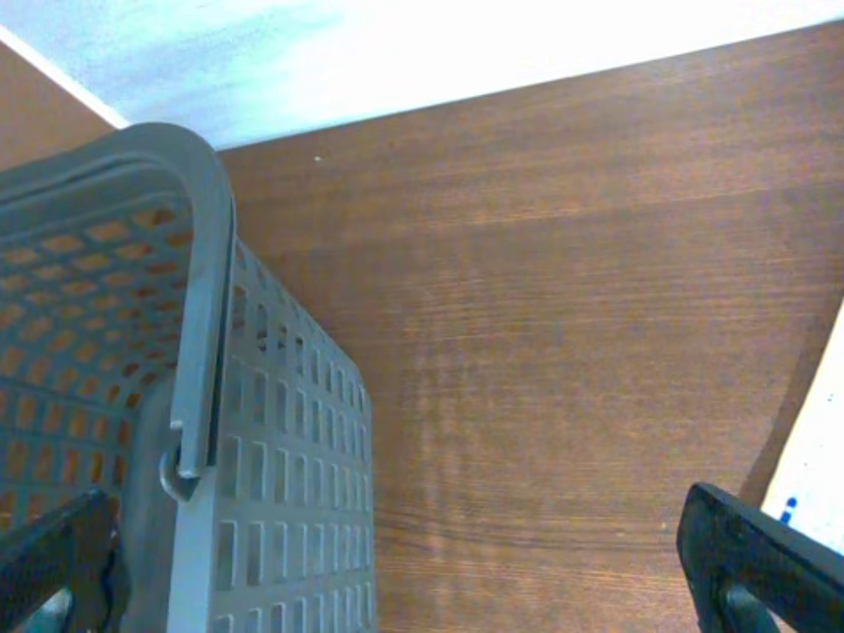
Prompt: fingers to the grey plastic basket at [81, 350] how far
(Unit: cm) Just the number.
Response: 43

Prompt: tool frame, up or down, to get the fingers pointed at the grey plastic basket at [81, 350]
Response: down

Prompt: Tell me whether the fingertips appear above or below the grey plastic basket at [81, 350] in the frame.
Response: below

